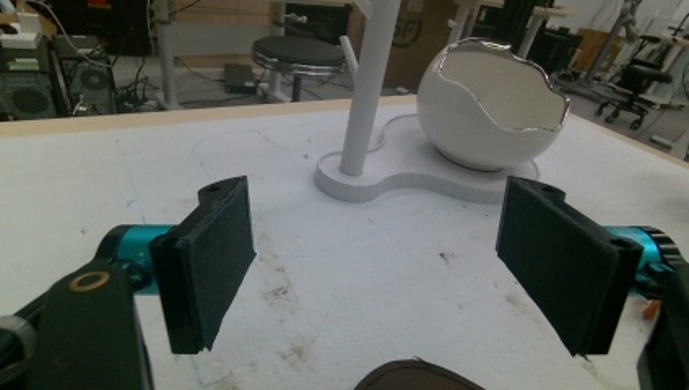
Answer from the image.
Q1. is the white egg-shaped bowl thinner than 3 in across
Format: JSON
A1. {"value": false}

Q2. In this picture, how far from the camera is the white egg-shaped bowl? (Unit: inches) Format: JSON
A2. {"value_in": 11.6}

